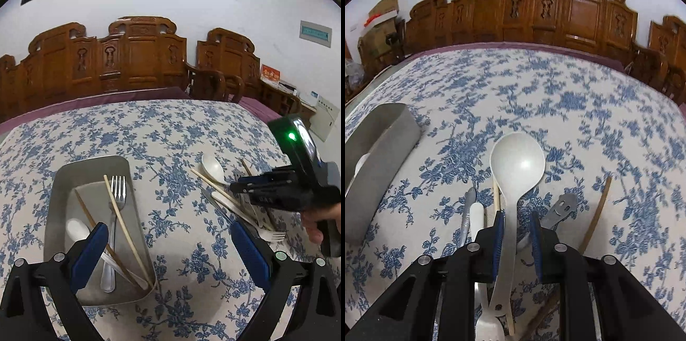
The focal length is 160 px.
Estimate depth: the white spoon at (518, 162).
Options: 0.17 meters | 0.03 meters | 0.06 meters | 0.10 meters

0.17 meters

What is the depth value of the surface at (626, 219)?
Options: 0.14 meters | 0.09 meters

0.14 meters

Is the knife at (468, 210) further away from the camera than the surface at (515, 69)?
Options: Yes | No

No

Give the depth of the metal smiley-face handle at (563, 207) relative to the camera.
Options: 0.15 meters | 0.07 meters | 0.03 meters

0.15 meters

Kindly provide the distance between the metal smiley-face handle at (563, 207) and the knife at (468, 210).
Options: 0.28 meters | 0.05 meters | 0.16 meters | 0.09 meters

0.09 meters

From the camera, how far is the surface at (648, 223)?
Options: 0.13 meters | 0.06 meters

0.13 meters

Tell me the distance from the viewpoint to the surface at (617, 194).
Options: 0.10 meters | 0.15 meters | 0.07 meters

0.15 meters

What is the distance between the camera and the surface at (434, 84)?
Options: 0.50 meters | 0.31 meters

0.31 meters

